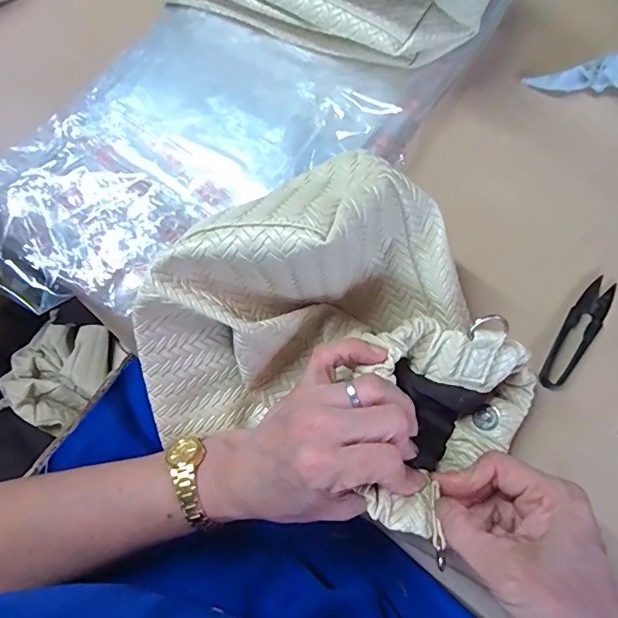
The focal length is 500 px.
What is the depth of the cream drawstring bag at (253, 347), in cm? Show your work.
Opposite edges: (158, 258), (526, 416)
Actual size ≈ 24.0 cm
Apparent size = √((526 - 158)² + (416 - 258)²) = 400 px
Depth = focal length · actual size / apparent size = 500 · 24.0 / 400 = 30.0 cm
